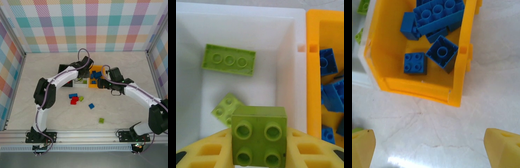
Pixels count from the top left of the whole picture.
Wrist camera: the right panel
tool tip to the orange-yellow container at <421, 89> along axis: 0.088 m
